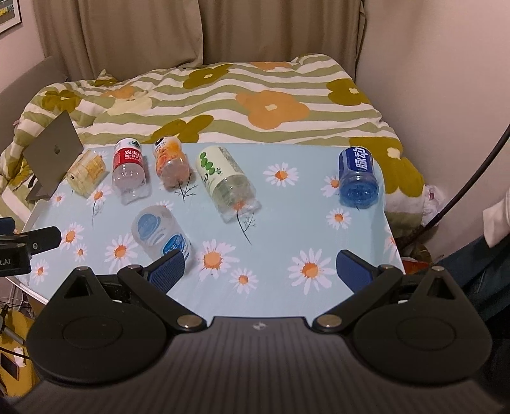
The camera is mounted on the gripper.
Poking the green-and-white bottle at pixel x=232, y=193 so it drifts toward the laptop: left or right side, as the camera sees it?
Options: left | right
right
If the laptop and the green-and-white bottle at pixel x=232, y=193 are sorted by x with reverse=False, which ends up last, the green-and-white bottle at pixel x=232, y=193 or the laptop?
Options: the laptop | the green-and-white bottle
the green-and-white bottle
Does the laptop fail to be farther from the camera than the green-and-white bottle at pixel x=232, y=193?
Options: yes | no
no
